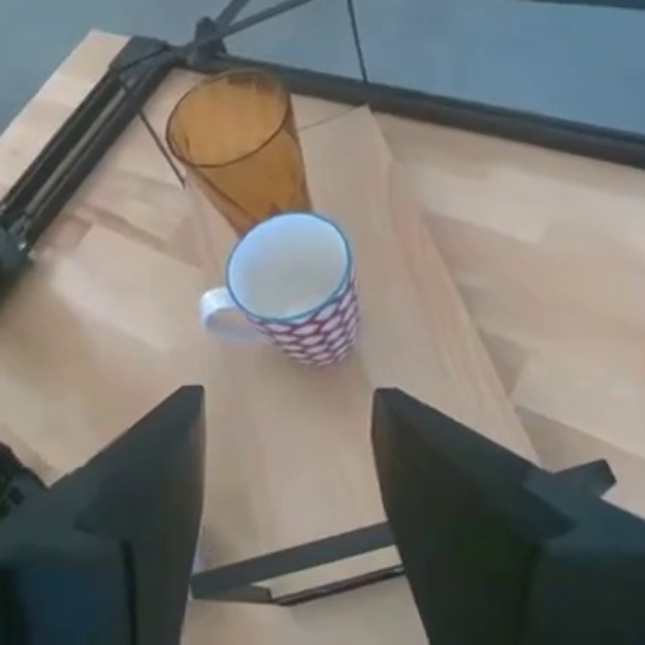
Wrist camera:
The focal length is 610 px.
**Question:** If the photo is revealed on screen with an upward wipe, which of the white mug or the amber tumbler shows up first?
**Answer:** The white mug.

**Question:** Suppose the photo fades out column by column, beginning on the left. Is the handle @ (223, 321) gone before the middle of the picture?
**Answer:** Yes.

**Question:** With the camera turning leftward, would whatever is at the centre of the current view leave the shot earlier or later than the handle?
**Answer:** Earlier.

